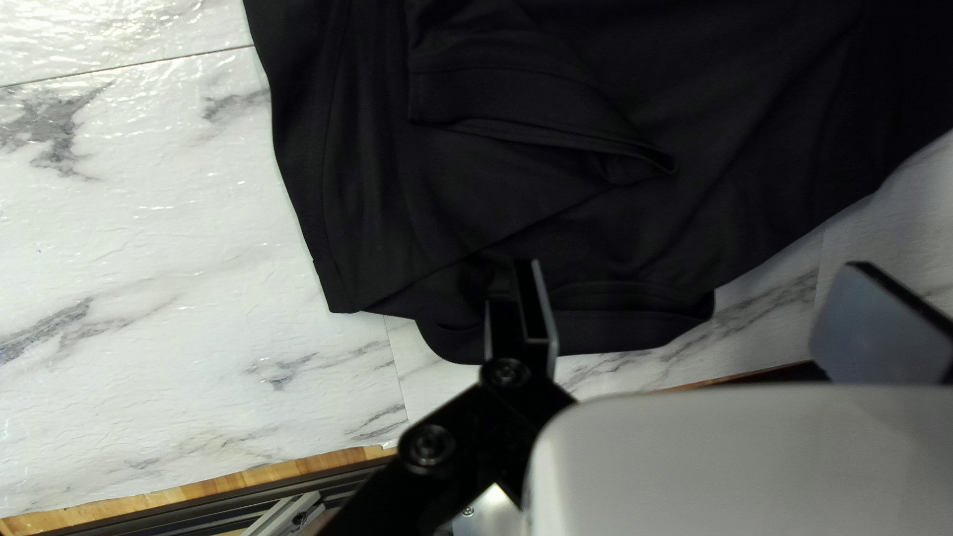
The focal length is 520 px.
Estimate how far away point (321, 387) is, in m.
0.358
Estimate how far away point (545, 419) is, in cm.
9.4
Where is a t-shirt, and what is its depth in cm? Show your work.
Position in the image: (615, 238)
Opposite edges: (285, 182), (882, 182)
Span in pixels = 882 − 285 = 597 px
Real span ≈ 36.7 cm
Distance = focal length × real span ÷ span in pixels = 520 × 36.7 ÷ 597 = 32.0 cm
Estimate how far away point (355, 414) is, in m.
0.370
